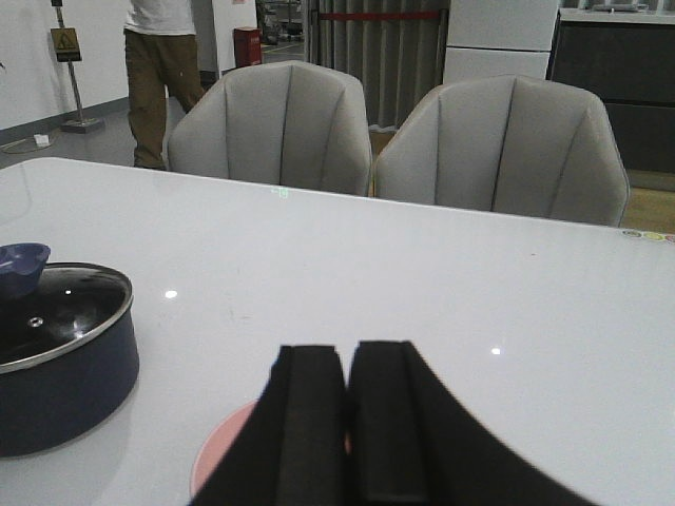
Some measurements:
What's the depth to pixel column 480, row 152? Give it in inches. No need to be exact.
42 in.
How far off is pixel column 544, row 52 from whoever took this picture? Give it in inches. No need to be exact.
102 in.
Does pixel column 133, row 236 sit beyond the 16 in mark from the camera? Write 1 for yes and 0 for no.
1
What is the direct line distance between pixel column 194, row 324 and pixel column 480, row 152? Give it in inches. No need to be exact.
29 in.
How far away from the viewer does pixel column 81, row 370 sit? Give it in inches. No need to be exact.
15 in.
